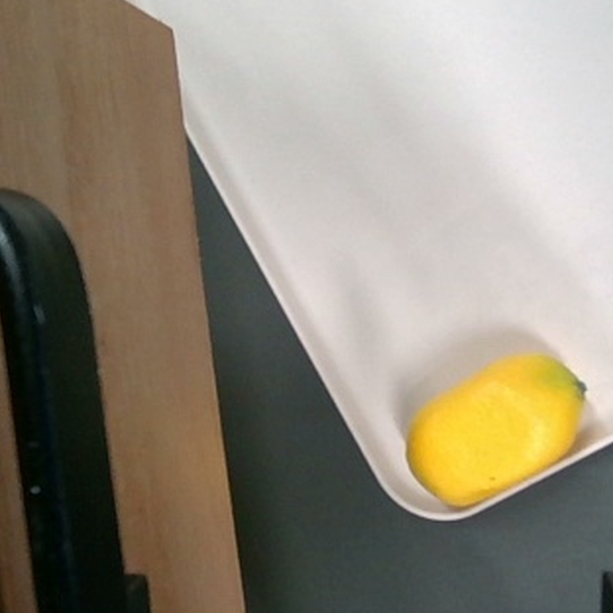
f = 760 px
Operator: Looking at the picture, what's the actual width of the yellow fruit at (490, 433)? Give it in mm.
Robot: Best guess: 48mm.
